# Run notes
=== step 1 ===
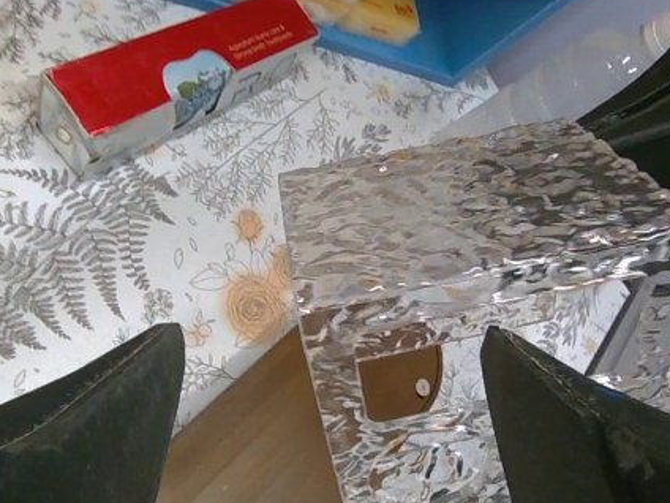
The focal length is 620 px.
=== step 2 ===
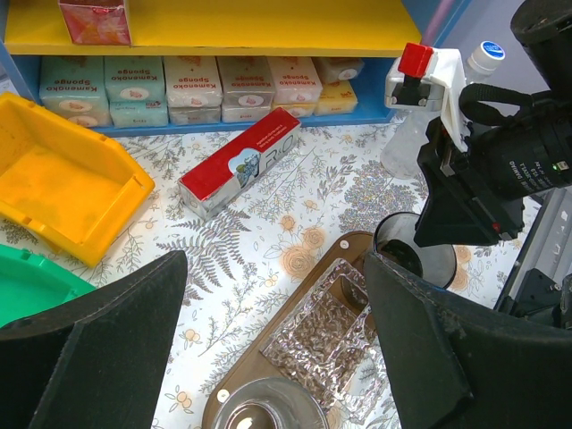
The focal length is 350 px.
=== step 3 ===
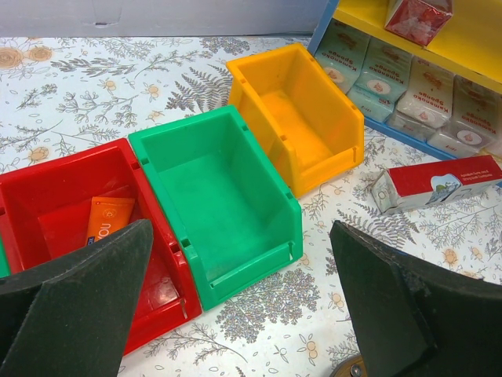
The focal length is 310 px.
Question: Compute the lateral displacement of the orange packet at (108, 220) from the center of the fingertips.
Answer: Left: 5.6 inches

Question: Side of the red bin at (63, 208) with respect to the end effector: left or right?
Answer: Left

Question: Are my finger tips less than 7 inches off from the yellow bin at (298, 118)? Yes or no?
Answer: No

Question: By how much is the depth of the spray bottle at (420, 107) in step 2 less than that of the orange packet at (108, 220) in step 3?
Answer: 3.0 inches

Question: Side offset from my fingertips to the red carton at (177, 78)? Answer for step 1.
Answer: Left: 3.6 inches

